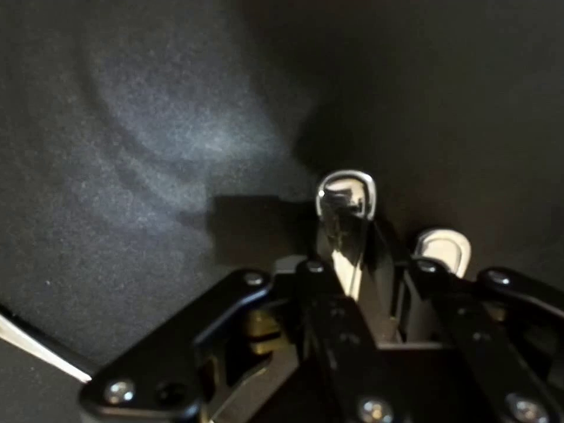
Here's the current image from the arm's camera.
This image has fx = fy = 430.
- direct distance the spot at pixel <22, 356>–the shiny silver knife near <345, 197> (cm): 15.6
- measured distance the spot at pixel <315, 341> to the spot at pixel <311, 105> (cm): 9.5
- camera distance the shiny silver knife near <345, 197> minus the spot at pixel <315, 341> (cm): 7.5
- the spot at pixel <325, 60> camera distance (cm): 15.5
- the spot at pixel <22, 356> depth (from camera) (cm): 18.6
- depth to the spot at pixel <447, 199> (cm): 16.9
